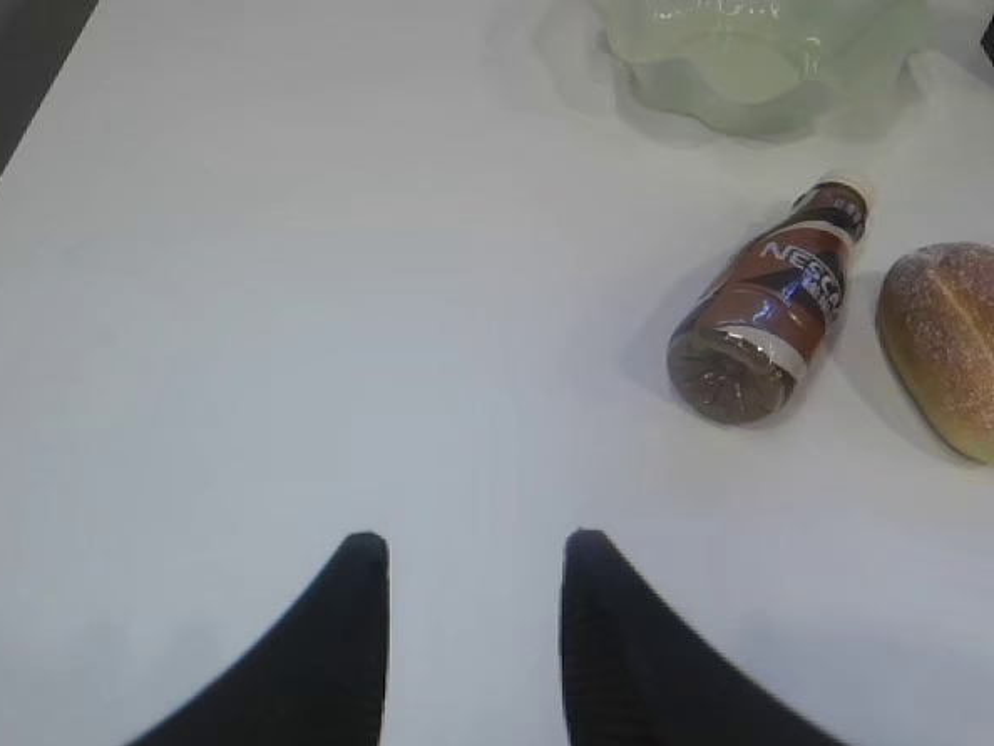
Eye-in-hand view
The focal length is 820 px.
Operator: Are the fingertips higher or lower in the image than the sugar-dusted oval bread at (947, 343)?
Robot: Lower.
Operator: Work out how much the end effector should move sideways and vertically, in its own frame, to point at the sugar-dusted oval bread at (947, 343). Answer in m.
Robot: Right 0.210 m, down 0.045 m.
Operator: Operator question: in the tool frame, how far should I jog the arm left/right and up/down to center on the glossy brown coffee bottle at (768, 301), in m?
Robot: Right 0.133 m, down 0.029 m.
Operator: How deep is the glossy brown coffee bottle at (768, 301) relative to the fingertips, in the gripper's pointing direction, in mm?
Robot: 253 mm.
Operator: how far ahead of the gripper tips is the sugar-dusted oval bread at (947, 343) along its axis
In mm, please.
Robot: 244 mm.
